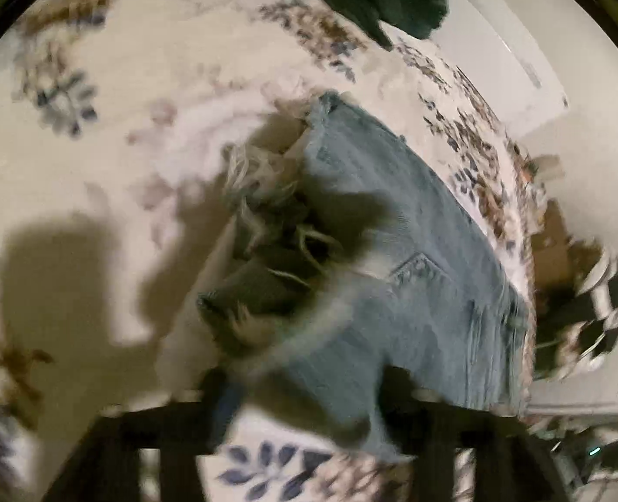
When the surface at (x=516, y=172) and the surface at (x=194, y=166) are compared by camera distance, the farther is the surface at (x=516, y=172).
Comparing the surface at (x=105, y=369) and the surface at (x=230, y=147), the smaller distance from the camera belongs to the surface at (x=105, y=369).
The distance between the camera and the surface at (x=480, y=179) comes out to 19.1 inches.
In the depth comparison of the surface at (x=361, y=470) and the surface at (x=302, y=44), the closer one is the surface at (x=361, y=470).
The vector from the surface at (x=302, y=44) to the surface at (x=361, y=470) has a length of 20.0 inches.
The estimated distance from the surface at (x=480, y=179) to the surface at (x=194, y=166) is 22.1 inches.
